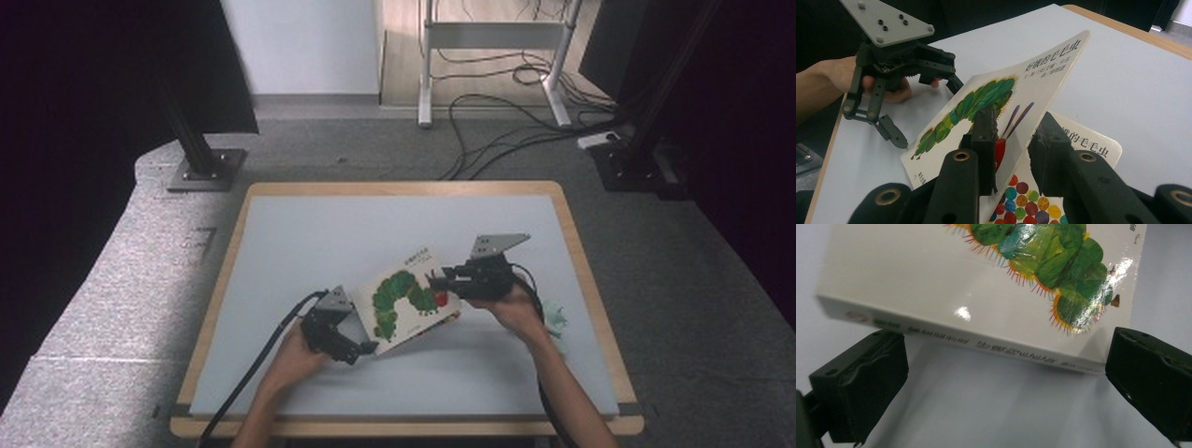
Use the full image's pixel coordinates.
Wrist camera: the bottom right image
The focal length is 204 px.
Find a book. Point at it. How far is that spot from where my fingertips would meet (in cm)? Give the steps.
Where the fingertips would meet: pixel (1012, 339), depth ~ 11.2 cm
Book: pixel (936, 284), depth ~ 7.0 cm
Forward = object depth - fingertip depth = 7.0 - 11.2 = -4.2 cm
Right of the fingertips ~ -3.0 cm
Down from the fingertips ~ -2.0 cm
Distance = sqrt(forward**2 + right**2 + down**2) = sqrt((-4.2)**2 + (-3.0)**2 + (-2.0)**2) = 5.5 cm
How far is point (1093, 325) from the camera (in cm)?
8.4
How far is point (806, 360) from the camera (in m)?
0.096
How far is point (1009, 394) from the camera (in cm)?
10.2
